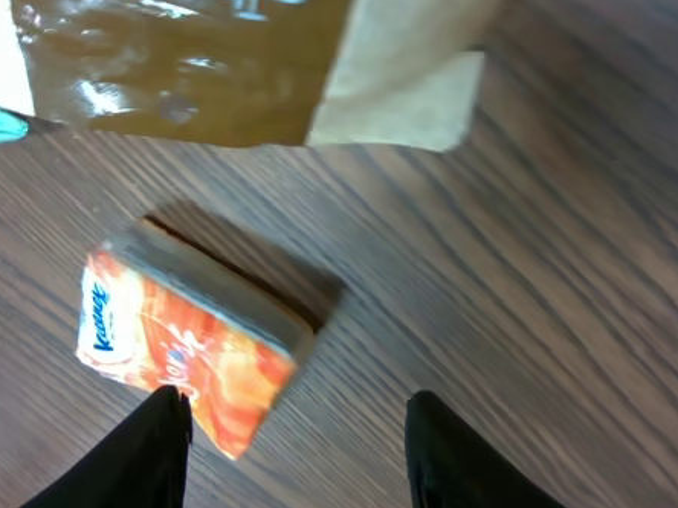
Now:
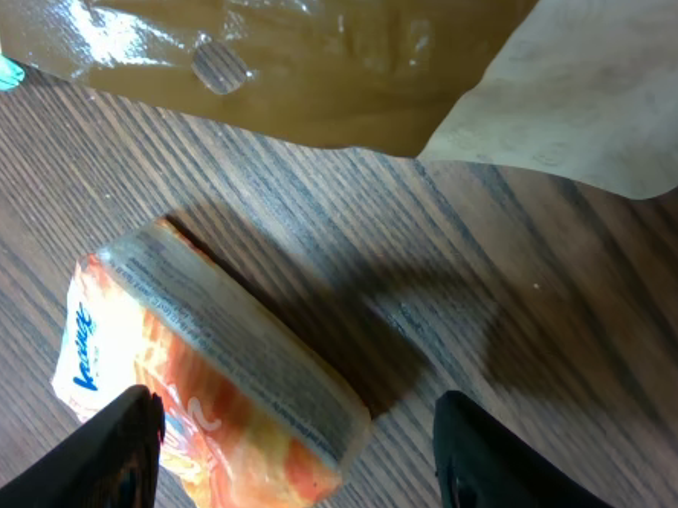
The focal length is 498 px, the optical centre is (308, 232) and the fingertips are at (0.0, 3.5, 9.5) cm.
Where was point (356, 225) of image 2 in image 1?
[280, 197]
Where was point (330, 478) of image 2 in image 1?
[287, 364]
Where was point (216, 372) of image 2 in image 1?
[199, 309]
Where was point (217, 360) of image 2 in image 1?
[199, 301]
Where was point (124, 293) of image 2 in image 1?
[126, 268]
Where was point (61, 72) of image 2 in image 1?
[76, 122]
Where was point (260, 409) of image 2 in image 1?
[232, 327]
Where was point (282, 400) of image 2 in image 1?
[247, 320]
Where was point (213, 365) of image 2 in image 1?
[196, 304]
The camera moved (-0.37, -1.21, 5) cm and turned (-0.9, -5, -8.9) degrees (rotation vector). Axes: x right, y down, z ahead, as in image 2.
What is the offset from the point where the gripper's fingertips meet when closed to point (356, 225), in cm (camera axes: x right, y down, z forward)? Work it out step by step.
In image 1: (280, 197)
Lens distortion: small
Without the rotation = (280, 197) rotated by (0.9, 5, 8.9) degrees = (330, 189)
Disparity in y = 189 - 225 = -36 px
Pixels from centre = 189 - 232 = -43 px
Depth = (focal length * move down - pixels from centre * move ahead) / disparity = (498 * (-1.21) - (-43) * 5) / (-36) = (-602.58 - (-215)) / (-36) = -387.58 / (-36) = 10.8 cm
Right of the camera = (x - centre x) * depth / focal length = (356 - 308) * 10.8 / 498 = 1.0 cm
Down from the camera = (y - centre y) * depth / focal length = (225 - 232) * 10.8 / 498 = -0.2 cm
Offset = (right, down, depth) - fingertips = (1.0, -0.2, 10.8) - (0.0, 3.5, 9.5) = (1.0, -3.7, 1.3) cm
Between the fingers? no
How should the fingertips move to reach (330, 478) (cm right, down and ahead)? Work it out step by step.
In image 1: (287, 364)
Lens distortion: small
Without the rotation = (287, 364) rotated by (0.9, 5, 8.9) degrees = (311, 354)
Disparity in y = 354 - 478 = -124 px
Pixels from centre = 354 - 232 = 122 px
Depth = (focal length * move down - pixels from centre * move ahead) / disparity = (498 * (-1.21) - 122 * 5) / (-124) = (-602.58 - 610) / (-124) = -1212.58 / (-124) = 9.8 cm
Right of the camera = (x - centre x) * depth / focal length = (330 - 308) * 9.8 / 498 = 0.4 cm
Down from the camera = (y - centre y) * depth / focal length = (478 - 232) * 9.8 / 498 = 4.8 cm
Offset = (right, down, depth) - fingertips = (0.4, 4.8, 9.8) - (0.0, 3.5, 9.5) = (0.4, 1.3, 0.3) cm
Between the fingers? maybe
